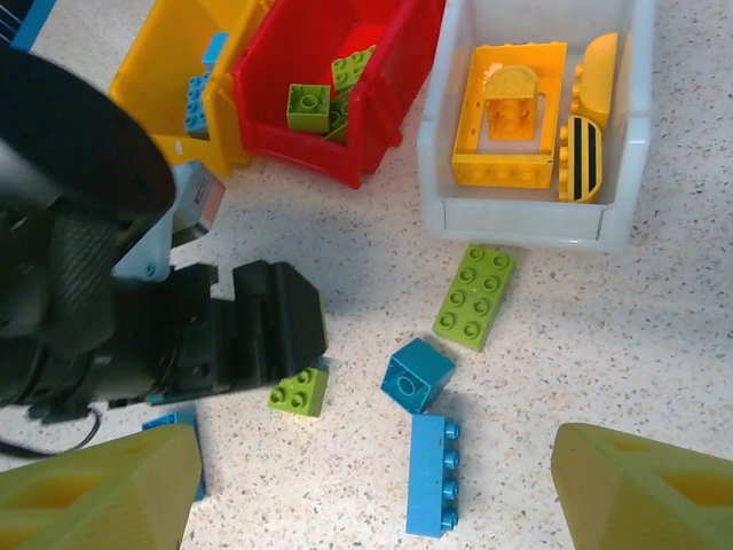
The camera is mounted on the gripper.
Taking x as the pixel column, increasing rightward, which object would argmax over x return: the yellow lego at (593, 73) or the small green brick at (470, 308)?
the yellow lego
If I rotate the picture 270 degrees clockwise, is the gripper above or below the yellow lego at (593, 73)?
below
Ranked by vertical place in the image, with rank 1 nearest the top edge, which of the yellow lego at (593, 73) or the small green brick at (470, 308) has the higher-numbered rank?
the small green brick
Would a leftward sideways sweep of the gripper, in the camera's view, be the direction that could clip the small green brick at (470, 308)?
no
